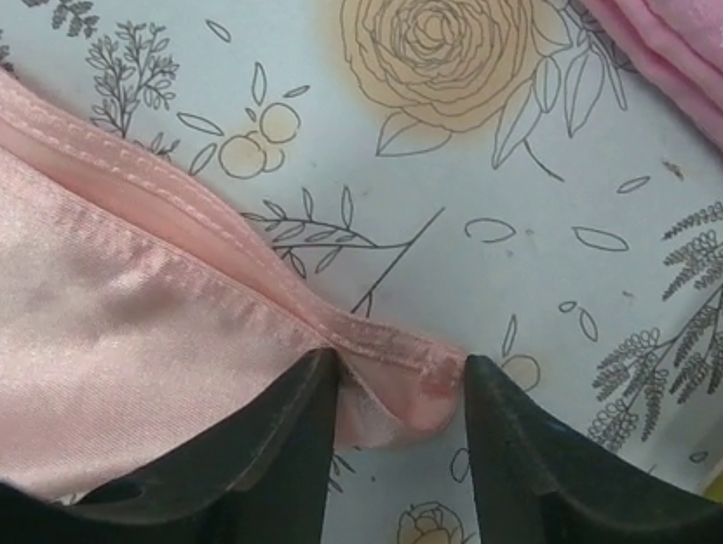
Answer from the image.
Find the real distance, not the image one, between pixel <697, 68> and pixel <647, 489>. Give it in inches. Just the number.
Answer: 3.3
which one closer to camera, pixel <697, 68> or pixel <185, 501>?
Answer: pixel <185, 501>
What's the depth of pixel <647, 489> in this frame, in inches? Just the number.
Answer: 2.9
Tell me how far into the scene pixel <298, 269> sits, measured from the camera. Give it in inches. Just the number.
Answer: 5.9
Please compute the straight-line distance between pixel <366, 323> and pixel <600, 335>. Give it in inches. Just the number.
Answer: 2.1
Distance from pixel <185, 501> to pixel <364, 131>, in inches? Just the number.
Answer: 3.6
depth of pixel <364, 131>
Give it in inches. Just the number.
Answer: 5.7
